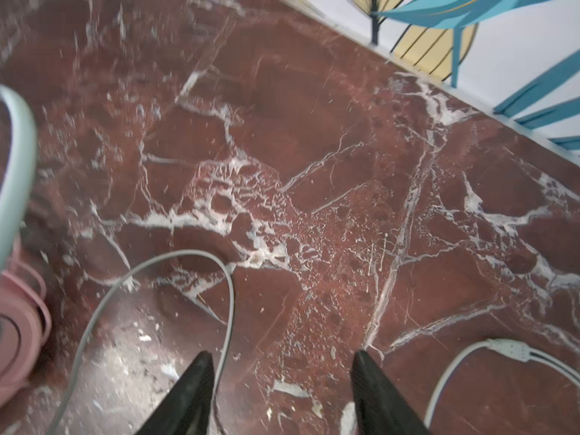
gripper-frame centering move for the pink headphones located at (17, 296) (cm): 23.5 to the left; 7.4 down
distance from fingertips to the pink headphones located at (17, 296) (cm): 27.1
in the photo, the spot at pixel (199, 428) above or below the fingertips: below
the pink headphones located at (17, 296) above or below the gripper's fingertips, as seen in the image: above
